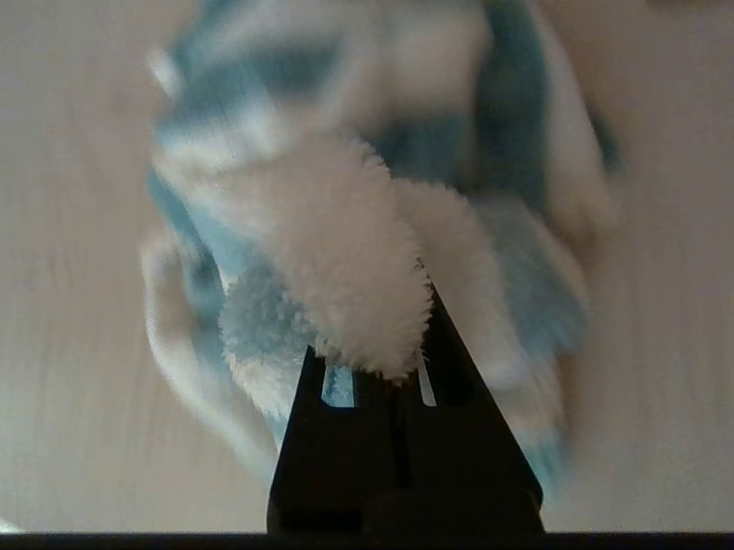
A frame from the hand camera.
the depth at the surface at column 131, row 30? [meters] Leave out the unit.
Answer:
0.336
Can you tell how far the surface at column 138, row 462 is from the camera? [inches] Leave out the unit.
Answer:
12.8
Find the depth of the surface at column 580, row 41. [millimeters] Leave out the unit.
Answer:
204
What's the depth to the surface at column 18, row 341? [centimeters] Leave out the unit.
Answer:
39.4
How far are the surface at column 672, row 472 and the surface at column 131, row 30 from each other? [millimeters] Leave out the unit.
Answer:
402
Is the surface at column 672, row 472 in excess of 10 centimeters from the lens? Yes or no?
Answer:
Yes
